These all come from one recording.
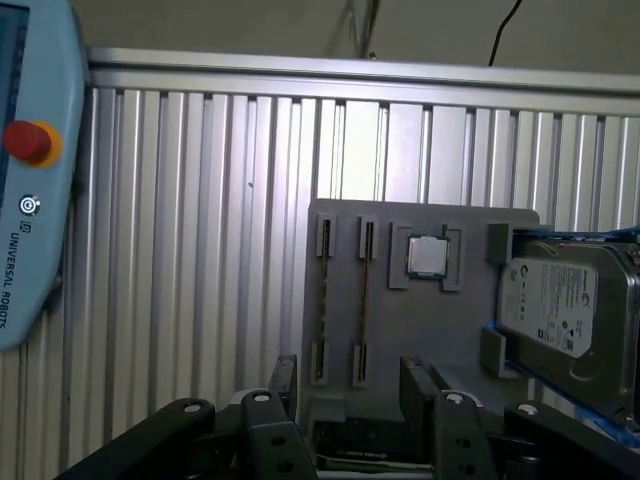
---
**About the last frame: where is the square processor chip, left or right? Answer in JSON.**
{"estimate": "right"}

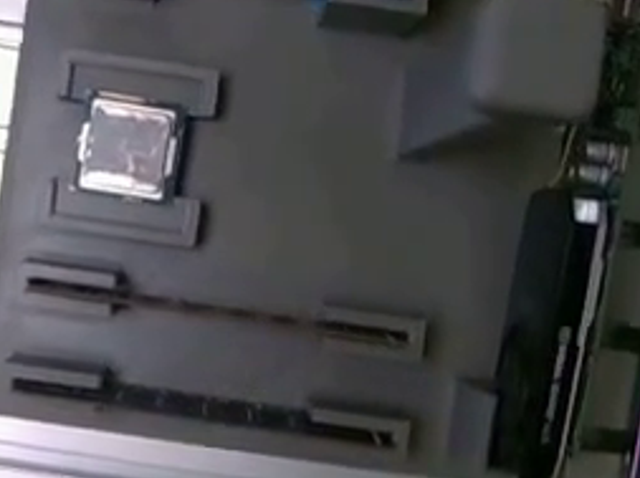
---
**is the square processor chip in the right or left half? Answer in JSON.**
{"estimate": "left"}

